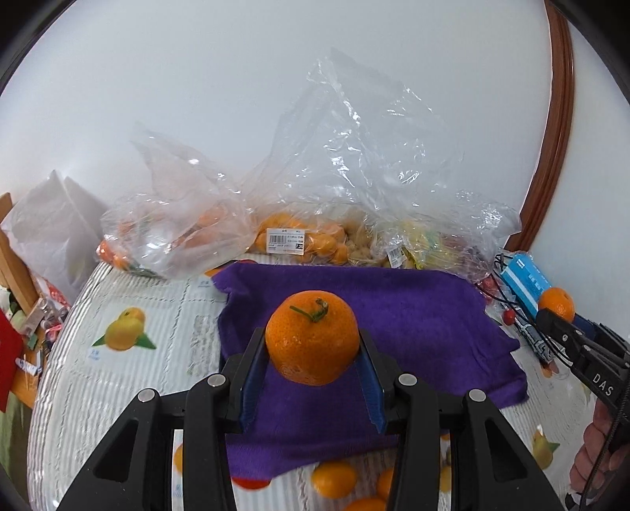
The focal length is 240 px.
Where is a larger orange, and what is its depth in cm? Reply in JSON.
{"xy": [311, 334], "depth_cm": 9.3}
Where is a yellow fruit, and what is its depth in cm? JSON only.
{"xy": [121, 334], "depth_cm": 20.6}
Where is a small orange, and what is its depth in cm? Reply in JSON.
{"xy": [333, 480], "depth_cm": 12.5}
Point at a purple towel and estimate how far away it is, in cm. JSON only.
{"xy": [427, 320], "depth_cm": 29.4}
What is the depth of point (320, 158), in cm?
18.7
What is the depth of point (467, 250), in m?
0.304
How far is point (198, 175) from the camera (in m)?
0.203
